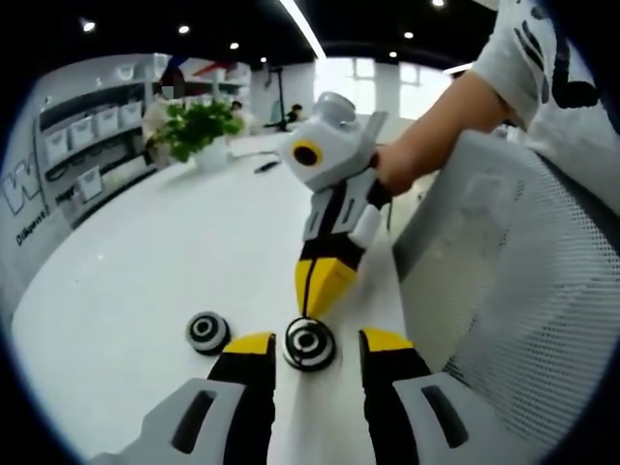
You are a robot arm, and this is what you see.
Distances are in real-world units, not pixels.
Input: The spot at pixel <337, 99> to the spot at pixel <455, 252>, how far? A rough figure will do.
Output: about 191 millimetres
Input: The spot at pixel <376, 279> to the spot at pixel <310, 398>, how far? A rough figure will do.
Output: about 149 millimetres
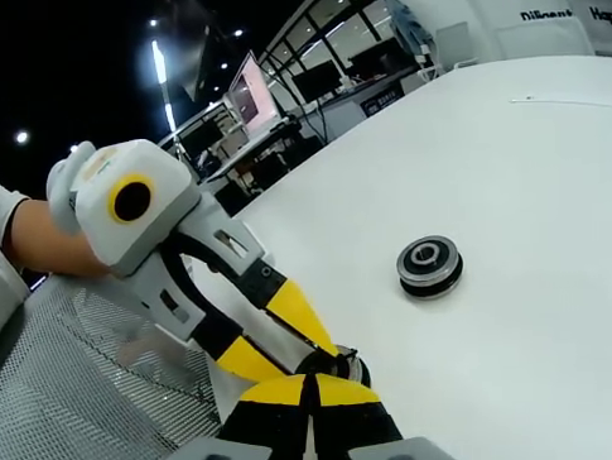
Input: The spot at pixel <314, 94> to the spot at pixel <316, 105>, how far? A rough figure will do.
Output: about 116 millimetres
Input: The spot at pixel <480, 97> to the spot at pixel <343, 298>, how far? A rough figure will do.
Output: about 512 millimetres
